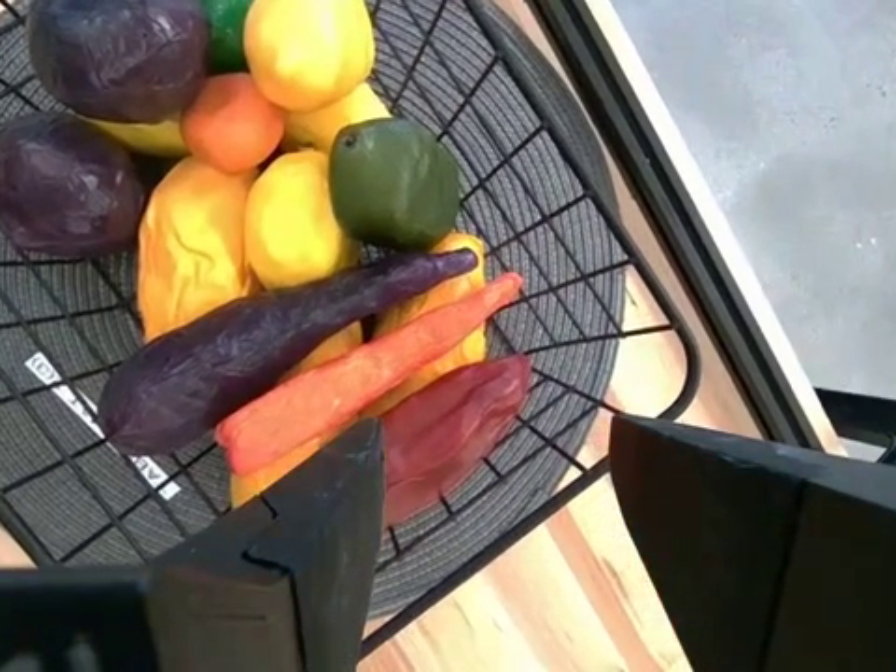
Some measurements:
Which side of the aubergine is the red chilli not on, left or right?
left
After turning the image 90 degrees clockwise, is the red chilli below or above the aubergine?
below
